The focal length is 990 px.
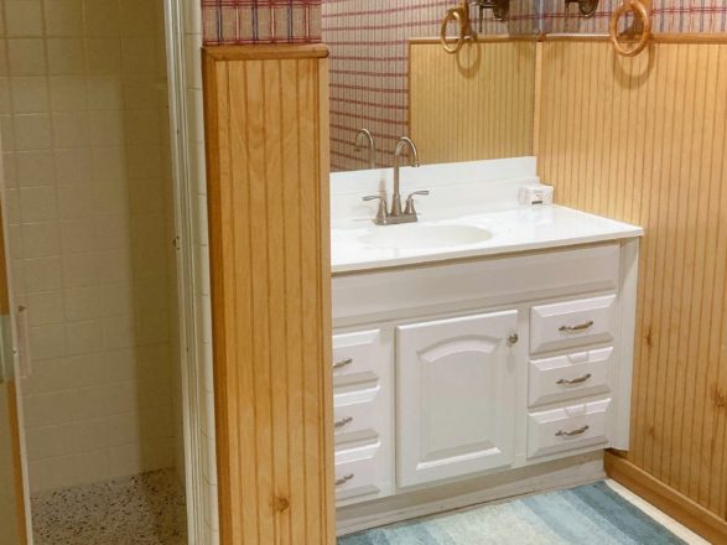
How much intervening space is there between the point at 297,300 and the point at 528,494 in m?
1.48

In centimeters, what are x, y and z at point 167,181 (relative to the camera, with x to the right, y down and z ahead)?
(-62, -29, 311)

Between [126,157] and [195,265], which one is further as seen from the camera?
[126,157]

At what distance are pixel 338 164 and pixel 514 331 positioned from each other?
2.56 feet

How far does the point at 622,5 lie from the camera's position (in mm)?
3035

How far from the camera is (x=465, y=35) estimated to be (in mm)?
3327

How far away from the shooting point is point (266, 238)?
208cm

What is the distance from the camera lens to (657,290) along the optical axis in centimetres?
310

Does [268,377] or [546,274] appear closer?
[268,377]

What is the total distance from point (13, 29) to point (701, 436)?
2365 millimetres

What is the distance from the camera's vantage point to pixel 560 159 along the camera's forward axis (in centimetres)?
345

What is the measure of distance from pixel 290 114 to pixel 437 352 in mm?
1120

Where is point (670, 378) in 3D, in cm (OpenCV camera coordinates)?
(94, 32, 310)

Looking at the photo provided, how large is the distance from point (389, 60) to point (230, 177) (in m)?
1.35

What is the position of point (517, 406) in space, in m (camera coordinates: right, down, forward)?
(0.47, 0.42, 3.11)

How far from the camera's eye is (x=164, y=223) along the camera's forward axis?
3212 millimetres

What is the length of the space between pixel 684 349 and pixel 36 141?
81.1 inches

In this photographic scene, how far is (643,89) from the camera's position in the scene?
3.04 m

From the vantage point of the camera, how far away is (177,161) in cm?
210

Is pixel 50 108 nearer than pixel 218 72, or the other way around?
pixel 218 72

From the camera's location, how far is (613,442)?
330 centimetres
